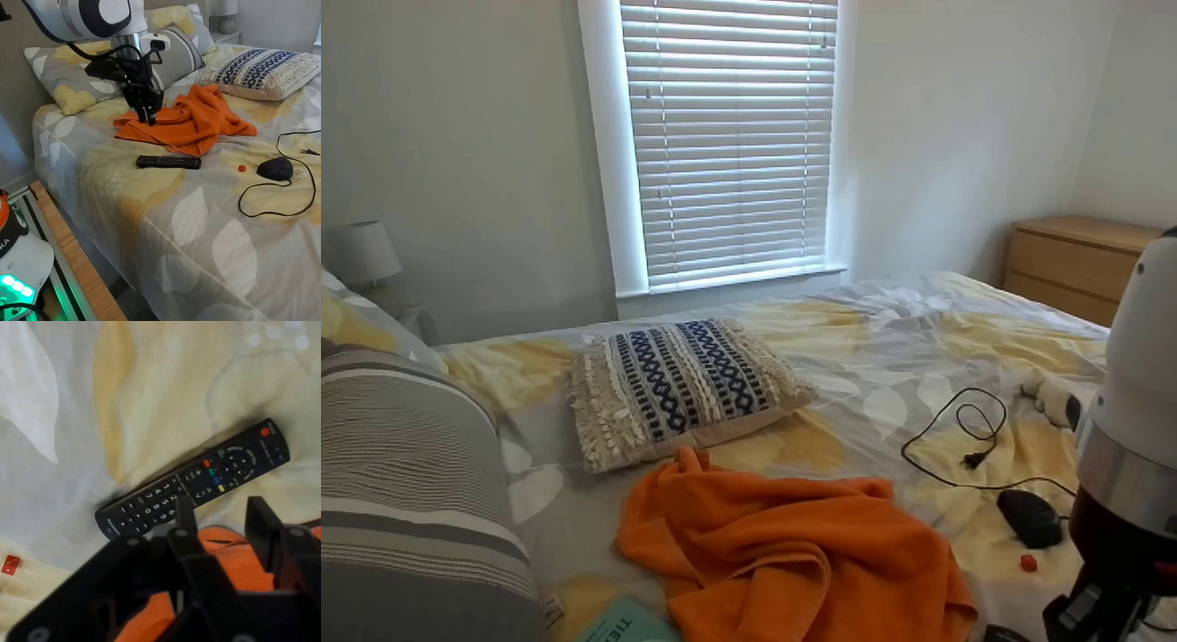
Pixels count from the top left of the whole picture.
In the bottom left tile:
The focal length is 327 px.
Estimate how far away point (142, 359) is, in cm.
30.6
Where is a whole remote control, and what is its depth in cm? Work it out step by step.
Location: (193, 477)
Edge pixels: (100, 528), (284, 437)
Apparent size = √((284 − 100)² + (528 − 437)²) = 205 px
Physical size ≈ 21.2 cm
Depth = focal length × physical size / apparent size = 327 × 21.2 / 205 = 33.8 cm
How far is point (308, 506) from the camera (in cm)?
34.2
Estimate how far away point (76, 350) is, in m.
0.306
